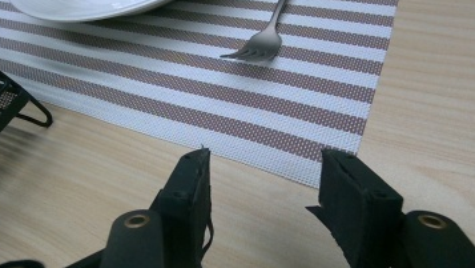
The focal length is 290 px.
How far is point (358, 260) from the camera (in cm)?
7.6
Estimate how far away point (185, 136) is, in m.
0.173
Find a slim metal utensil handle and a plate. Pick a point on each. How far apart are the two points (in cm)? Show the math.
Slim metal utensil handle: at (274, 15), depth ≈ 21.1 cm
Plate: at (63, 7), depth ≈ 22.1 cm
Difference across the image ≈ 16.2 cm
Depth difference = 22.1 - 21.1 = 1.0 cm
Straight-line distance = sqrt(difference across the image^2 + depth difference^2) = sqrt(16.2^2 + 1.0^2) = 16.2 cm
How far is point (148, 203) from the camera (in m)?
0.155
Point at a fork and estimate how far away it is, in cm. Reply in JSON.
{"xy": [258, 50], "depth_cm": 19.4}
